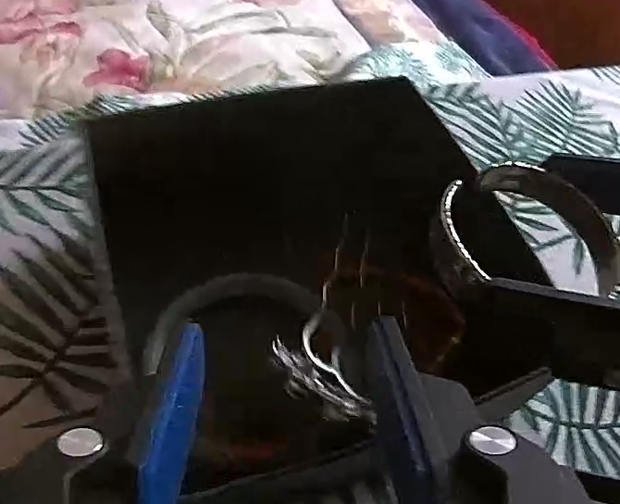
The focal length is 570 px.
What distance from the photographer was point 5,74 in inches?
26.50

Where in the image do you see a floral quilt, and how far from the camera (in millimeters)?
(30, 16), 775 millimeters

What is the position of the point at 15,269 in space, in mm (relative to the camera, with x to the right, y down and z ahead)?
(-114, 9, 201)

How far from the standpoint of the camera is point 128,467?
7.5 centimetres

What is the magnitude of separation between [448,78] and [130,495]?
2.702 feet

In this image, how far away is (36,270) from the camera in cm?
20.3

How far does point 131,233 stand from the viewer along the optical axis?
20.1 centimetres

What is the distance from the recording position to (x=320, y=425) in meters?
0.181

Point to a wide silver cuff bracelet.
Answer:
[529,229]

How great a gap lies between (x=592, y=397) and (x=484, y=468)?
0.162 metres

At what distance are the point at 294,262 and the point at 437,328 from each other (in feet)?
0.196

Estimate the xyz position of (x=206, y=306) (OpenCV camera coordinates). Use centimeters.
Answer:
(-3.6, 1.9, 19.9)

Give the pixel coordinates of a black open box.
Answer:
[261,164]

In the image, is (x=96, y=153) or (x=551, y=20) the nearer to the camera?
(x=96, y=153)

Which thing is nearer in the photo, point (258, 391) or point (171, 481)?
point (171, 481)

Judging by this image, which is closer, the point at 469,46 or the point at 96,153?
the point at 96,153

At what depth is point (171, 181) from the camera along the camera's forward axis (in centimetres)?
20.1

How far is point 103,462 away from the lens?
7.4 centimetres

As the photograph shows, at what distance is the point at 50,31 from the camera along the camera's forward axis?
75.0 cm

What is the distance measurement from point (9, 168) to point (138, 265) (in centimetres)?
9.0

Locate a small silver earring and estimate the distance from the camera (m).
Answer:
(321, 382), 0.174 m
